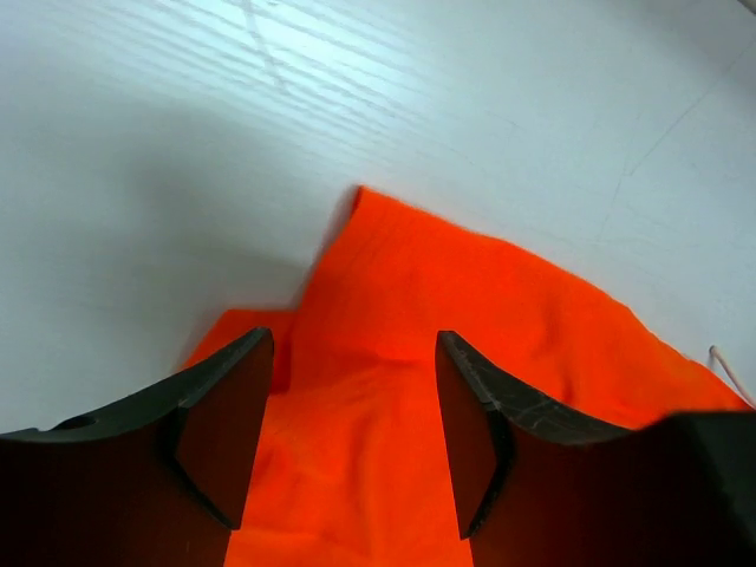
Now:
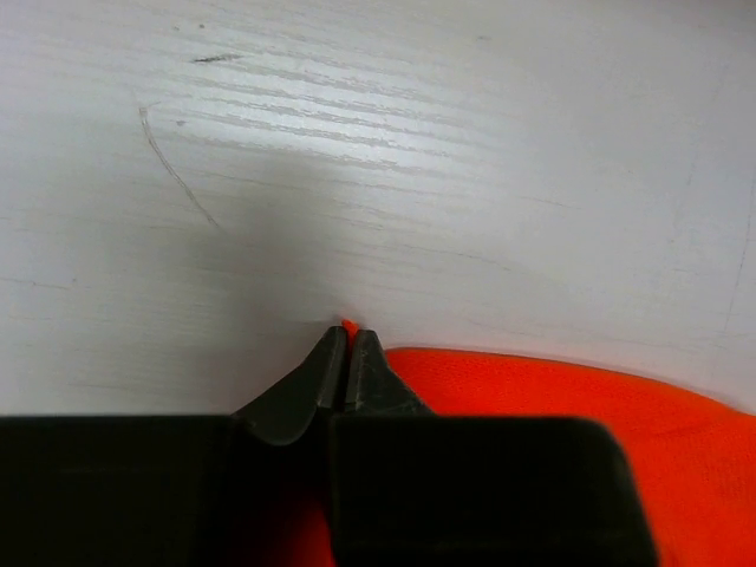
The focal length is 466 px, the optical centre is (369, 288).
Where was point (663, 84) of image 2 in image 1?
[588, 54]
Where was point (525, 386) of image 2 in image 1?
[470, 247]
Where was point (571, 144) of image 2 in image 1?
[526, 82]
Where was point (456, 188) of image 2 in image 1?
[449, 97]
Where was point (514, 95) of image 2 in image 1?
[497, 39]
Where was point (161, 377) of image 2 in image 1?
[226, 198]
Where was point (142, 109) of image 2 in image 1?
out of view
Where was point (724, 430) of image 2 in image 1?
[586, 301]
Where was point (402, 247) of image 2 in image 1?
[407, 132]
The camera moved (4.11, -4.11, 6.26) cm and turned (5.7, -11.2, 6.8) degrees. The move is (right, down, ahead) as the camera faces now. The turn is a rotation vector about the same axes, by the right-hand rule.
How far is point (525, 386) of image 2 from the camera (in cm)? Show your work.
In image 1: (470, 247)
Lens distortion: small
With the camera's turn undone = (470, 247) rotated by (-5.7, 11.2, -6.8) degrees = (567, 274)
Parallax in y = 274 - 386 = -112 px
Pixels from centre = 274 - 288 = -14 px
Depth = (focal length * move down - pixels from centre * move ahead) / parallax = (466 * (-4.11) - (-14) * 6.26) / (-112) = (-1915.26 - (-87.64)) / (-112) = -1827.62 / (-112) = 16.3 cm
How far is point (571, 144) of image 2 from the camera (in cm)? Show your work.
In image 1: (526, 82)
Lens distortion: small
With the camera's turn undone = (526, 82) rotated by (-5.7, 11.2, -6.8) degrees = (602, 98)
Parallax in y = 98 - 144 = -46 px
Pixels from centre = 98 - 288 = -190 px
Depth = (focal length * move down - pixels from centre * move ahead) / parallax = (466 * (-4.11) - (-190) * 6.26) / (-46) = (-1915.26 - (-1189.4)) / (-46) = -725.86 / (-46) = 15.8 cm
